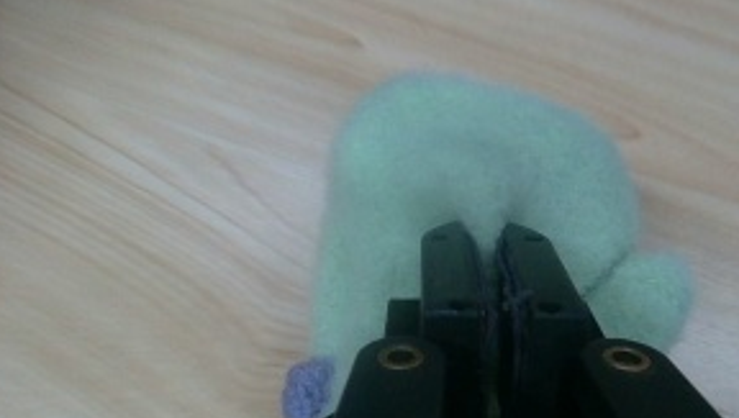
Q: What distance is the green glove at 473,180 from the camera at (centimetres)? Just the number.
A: 9.2
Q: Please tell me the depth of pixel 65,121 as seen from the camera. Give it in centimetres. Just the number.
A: 19.6
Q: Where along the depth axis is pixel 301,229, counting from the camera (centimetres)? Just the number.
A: 16.8
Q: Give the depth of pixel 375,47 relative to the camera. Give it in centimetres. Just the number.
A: 19.8
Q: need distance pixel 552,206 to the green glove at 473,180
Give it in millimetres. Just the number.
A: 16
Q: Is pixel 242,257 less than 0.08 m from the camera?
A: No
